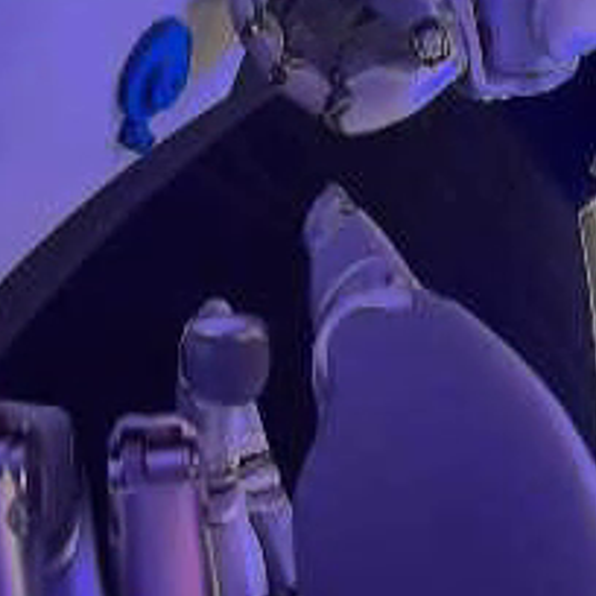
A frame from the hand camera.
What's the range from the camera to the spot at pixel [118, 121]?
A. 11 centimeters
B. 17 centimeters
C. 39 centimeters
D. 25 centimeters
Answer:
D.
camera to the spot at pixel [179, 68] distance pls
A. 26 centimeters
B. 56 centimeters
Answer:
A.
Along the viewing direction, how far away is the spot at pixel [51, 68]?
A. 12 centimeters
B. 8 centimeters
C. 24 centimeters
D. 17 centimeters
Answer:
D.
